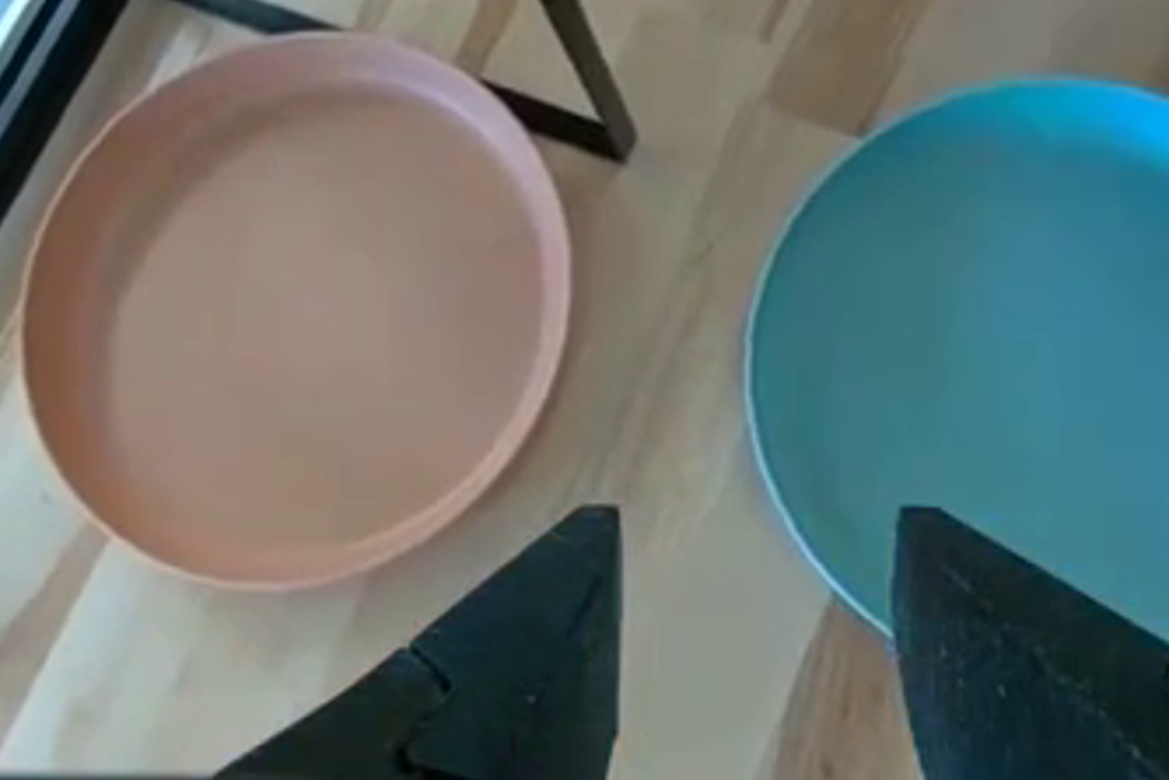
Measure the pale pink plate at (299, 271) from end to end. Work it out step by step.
True span ~ 18.5 cm
Edges: (295, 36), (295, 585)
Apparent span = 585 - 36 = 549 px
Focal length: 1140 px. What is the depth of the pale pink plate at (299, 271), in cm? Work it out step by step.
Distance from the camera = focal length * true span / apparent span = 1140 * 18.5 / 549 = 38.4 cm
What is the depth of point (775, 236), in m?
0.374
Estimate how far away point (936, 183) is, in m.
0.365
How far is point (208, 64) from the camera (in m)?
0.387
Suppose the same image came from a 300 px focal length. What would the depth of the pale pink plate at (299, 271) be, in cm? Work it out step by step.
Distance from the camera = focal length * true span / apparent span = 300 * 18.5 / 549 = 10.1 cm
